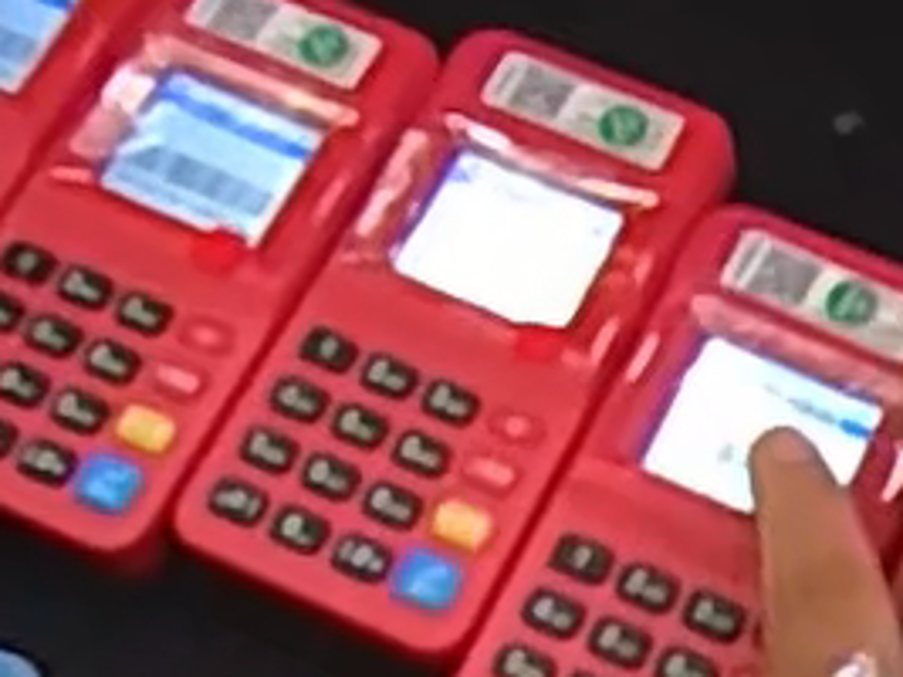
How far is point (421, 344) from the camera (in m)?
0.42
